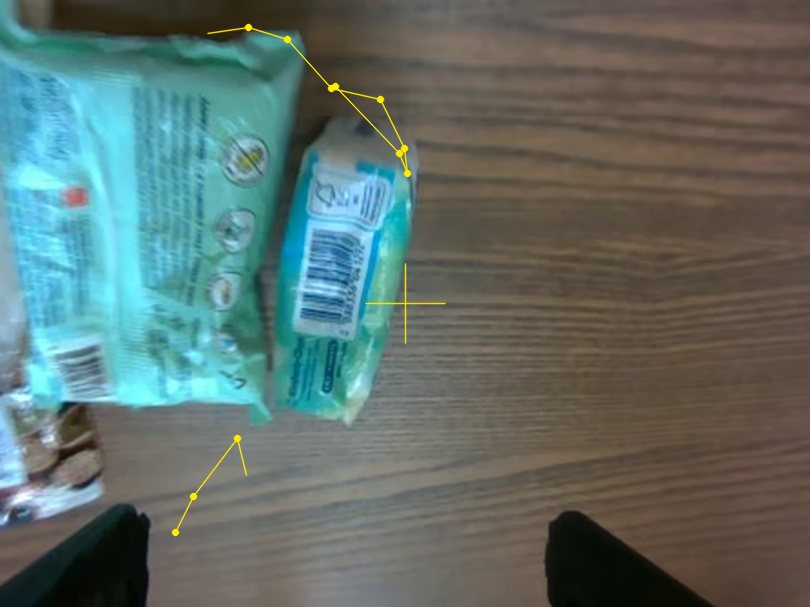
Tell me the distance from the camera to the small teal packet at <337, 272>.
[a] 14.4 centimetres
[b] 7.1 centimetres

a

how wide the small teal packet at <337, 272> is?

3.0 centimetres.

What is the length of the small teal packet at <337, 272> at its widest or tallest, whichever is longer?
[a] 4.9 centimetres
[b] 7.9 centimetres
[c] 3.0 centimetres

b

